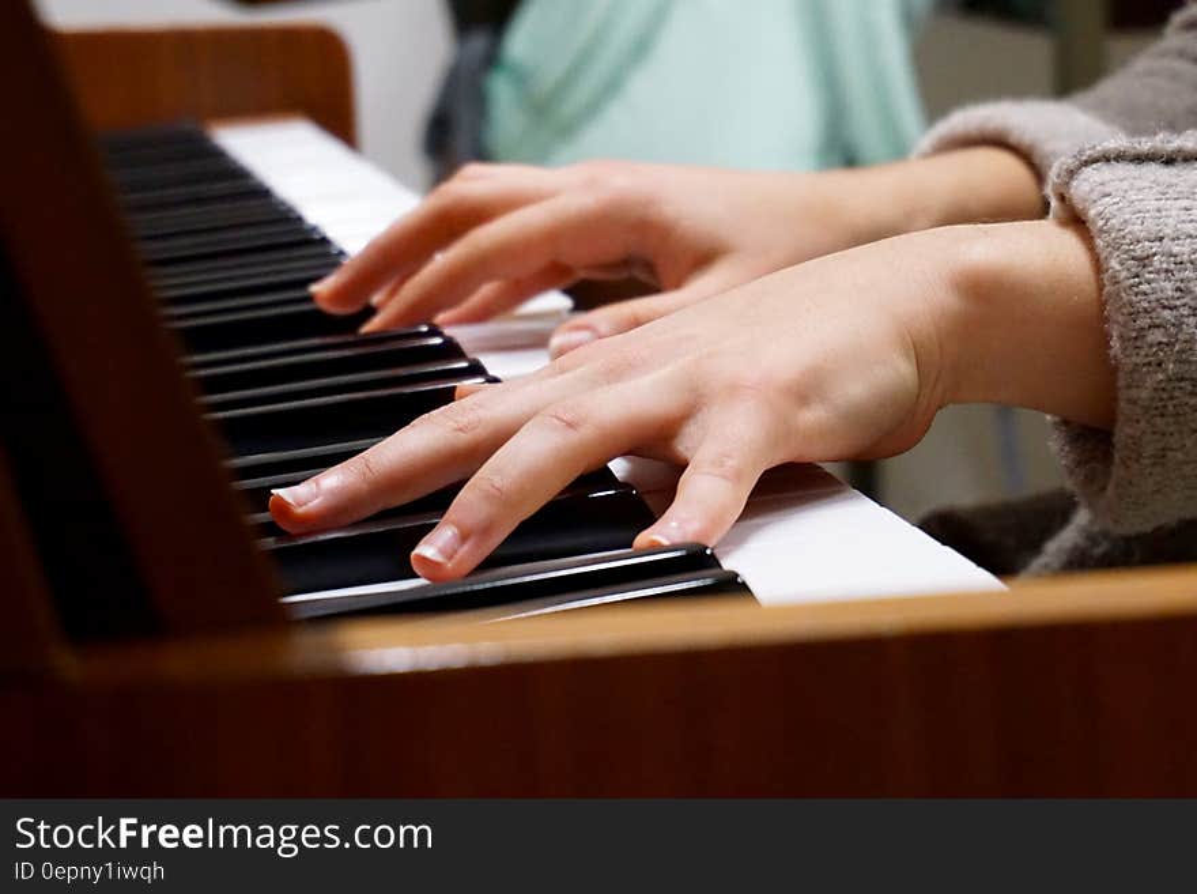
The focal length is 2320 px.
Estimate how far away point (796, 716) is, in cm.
39.4
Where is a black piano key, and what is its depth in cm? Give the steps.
Pixel: (525, 584)
Edges: (289, 613), (717, 559)
Size in pixels = √((717 − 289)² + (613 − 559)²) = 431 px
True size ≈ 9.0 cm
Depth = focal length × true size / size in pixels = 2320 × 9.0 / 431 = 48.4 cm
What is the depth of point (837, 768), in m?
0.397
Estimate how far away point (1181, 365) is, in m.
0.556
